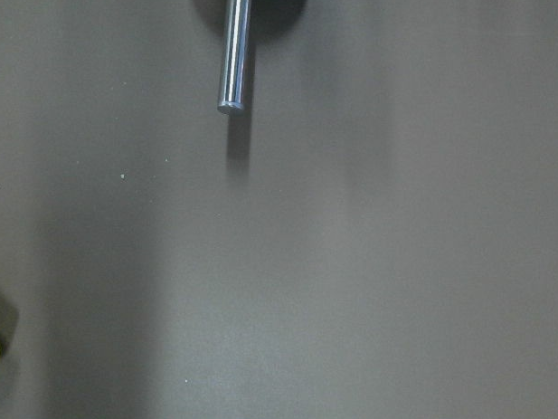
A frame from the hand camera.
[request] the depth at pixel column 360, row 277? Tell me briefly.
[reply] From the lens, pixel column 360, row 277 is about 35.0 centimetres away.
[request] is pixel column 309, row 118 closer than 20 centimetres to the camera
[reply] no
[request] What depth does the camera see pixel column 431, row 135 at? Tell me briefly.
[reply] The range from the camera to pixel column 431, row 135 is 35.3 centimetres.
